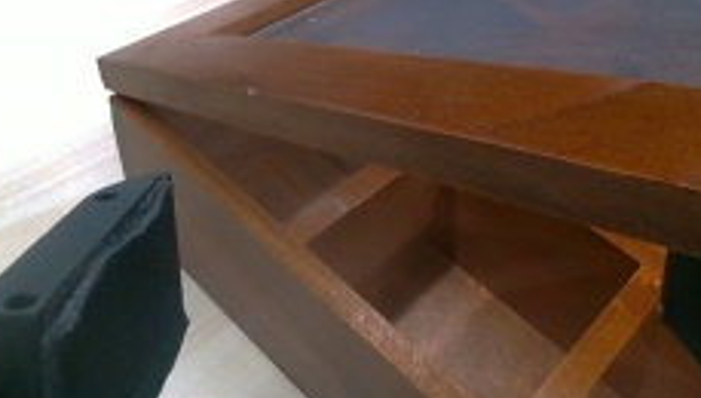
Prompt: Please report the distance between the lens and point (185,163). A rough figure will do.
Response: 0.16 meters.

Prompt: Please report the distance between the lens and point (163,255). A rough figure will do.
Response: 0.09 meters.

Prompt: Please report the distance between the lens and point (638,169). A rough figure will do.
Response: 0.07 meters.

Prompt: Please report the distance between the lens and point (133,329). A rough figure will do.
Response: 0.08 meters.

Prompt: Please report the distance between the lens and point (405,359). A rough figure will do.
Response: 0.13 meters.

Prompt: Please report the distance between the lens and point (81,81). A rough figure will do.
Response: 0.25 meters.

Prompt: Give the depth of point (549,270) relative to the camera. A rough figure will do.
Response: 0.18 meters.

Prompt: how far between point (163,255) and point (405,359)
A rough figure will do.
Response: 0.06 meters.

